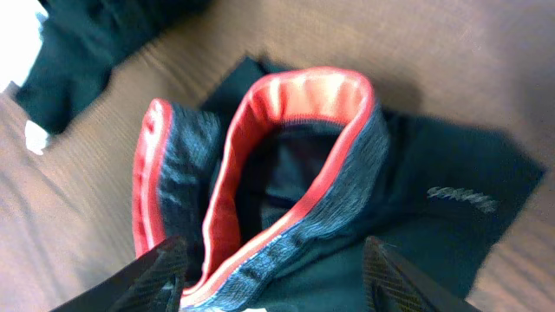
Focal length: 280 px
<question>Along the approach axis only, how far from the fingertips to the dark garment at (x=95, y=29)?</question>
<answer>roughly 11.5 inches</answer>
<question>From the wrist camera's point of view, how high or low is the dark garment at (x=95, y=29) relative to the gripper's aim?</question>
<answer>2.7 inches up</answer>
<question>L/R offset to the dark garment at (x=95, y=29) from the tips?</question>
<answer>8.5 inches to the left</answer>
